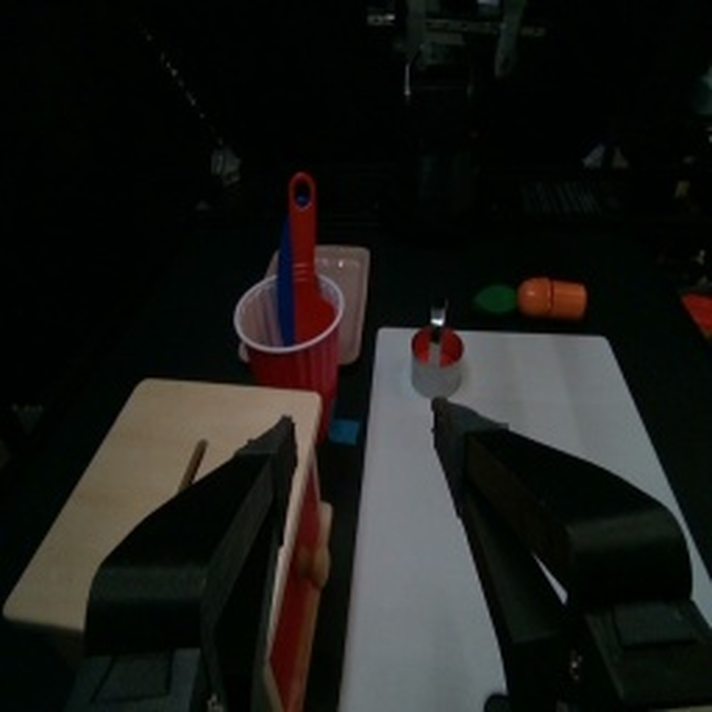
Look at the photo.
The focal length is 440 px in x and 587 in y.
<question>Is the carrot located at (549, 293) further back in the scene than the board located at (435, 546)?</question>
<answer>Yes</answer>
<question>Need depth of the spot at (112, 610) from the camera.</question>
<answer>The distance from the camera to the spot at (112, 610) comes out to 6.9 cm.</answer>
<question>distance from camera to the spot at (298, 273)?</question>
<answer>Looking through the camera, the spot at (298, 273) is about 41.8 cm away.</answer>
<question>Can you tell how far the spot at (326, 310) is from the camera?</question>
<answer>The spot at (326, 310) lies at roughly 42.8 cm from the camera.</answer>
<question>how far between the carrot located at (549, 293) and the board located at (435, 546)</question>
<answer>The vector from the carrot located at (549, 293) to the board located at (435, 546) has a length of 32.2 cm.</answer>
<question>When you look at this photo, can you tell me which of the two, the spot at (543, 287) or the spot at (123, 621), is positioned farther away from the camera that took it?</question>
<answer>Of the spot at (543, 287) and the spot at (123, 621), the one farther from the camera is the spot at (543, 287).</answer>
